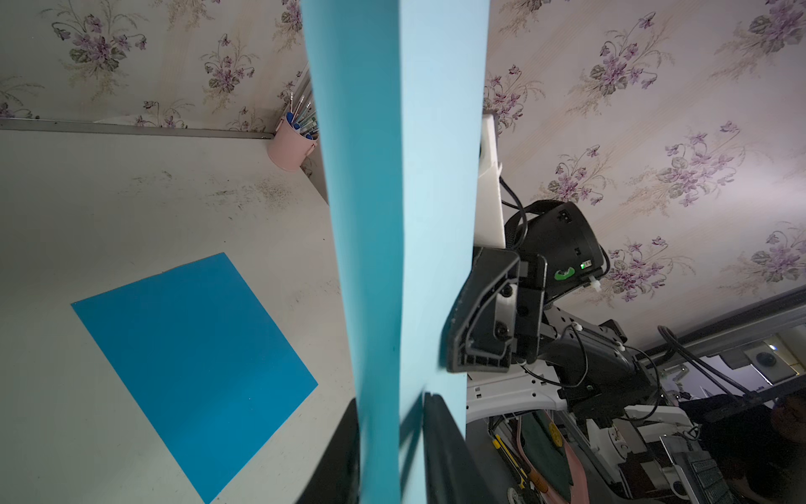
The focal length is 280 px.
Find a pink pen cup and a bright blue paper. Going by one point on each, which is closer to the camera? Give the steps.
Pink pen cup: pixel (292, 148), depth ≈ 76.4 cm
Bright blue paper: pixel (208, 366), depth ≈ 43.0 cm
Comparison: 43.0 < 76.4
Closer to the camera: bright blue paper
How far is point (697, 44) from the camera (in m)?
0.49
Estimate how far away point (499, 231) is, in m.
0.18
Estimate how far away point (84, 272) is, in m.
0.39
